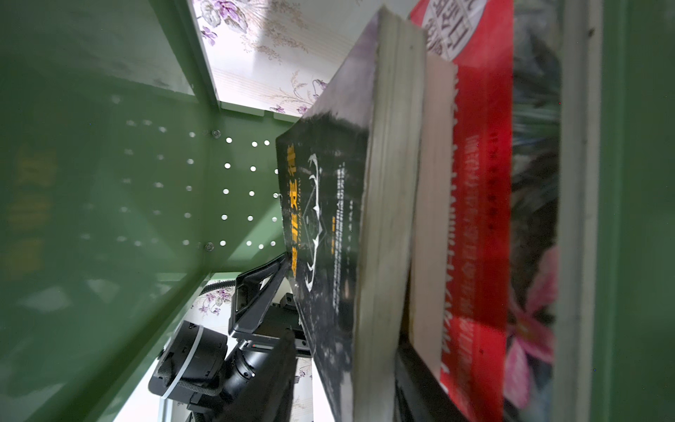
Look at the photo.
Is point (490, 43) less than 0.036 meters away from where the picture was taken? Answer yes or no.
No.

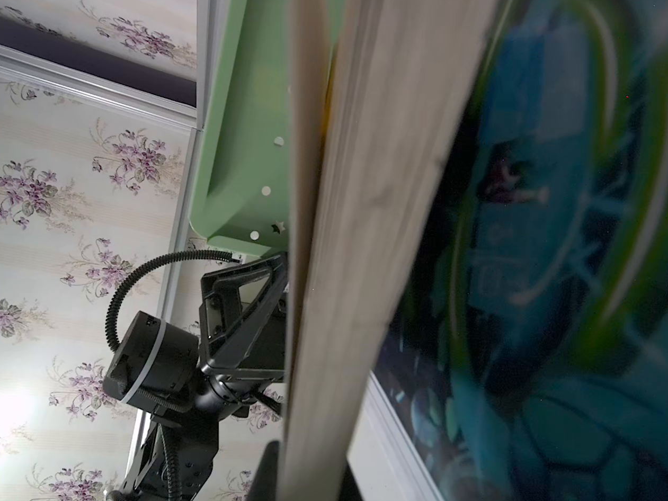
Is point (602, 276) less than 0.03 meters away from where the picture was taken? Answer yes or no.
No.

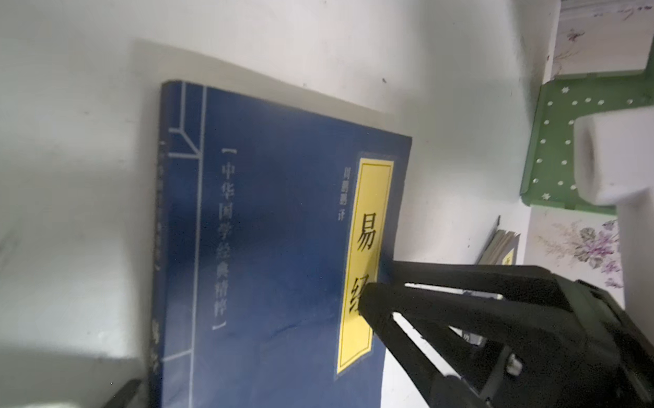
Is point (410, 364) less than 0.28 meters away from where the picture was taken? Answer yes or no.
Yes.

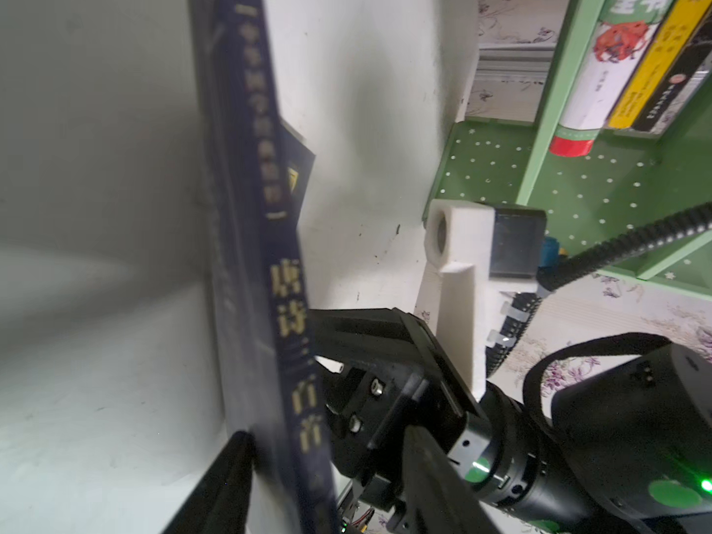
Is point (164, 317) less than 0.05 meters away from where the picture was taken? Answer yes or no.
No.

